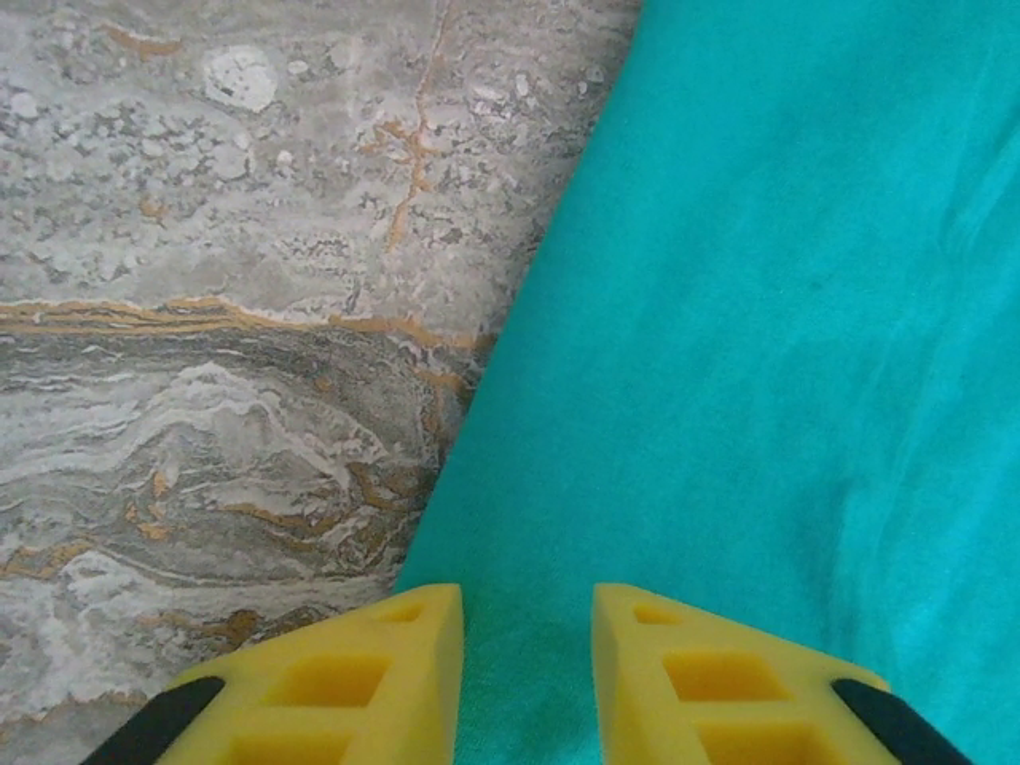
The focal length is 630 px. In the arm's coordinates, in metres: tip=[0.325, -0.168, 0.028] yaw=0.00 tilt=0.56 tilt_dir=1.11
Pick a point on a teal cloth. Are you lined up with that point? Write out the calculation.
Teal cloth: pixel (767, 319)
Where the gripper would land: (516, 606)
Error right in the image ≈ 0.044 m
Error up in the image ≈ 0.047 m
Image right, in the arm's axes = (cos(yaw), sin(yaw)) = (cos(0.00), sin(0.00)) = (1.000, 0.000)
Image up, in the arm's axes = (-sin(yaw), cos(yaw)) = (0.000, 1.000)
Move = error right * image right + error up * image up = 0.044 * (1.000, 0.000) + 0.047 * (0.000, 1.000) = (0.044, 0.047) m
New position = tip + move = (0.325, -0.168) + (0.044, 0.047) = (0.369, -0.121) m
Length of the move = sqrt(0.044^2 + 0.047^2) = 0.064 m
Lined up (within 0.02 m)? 0.064 >= 0.02, so no
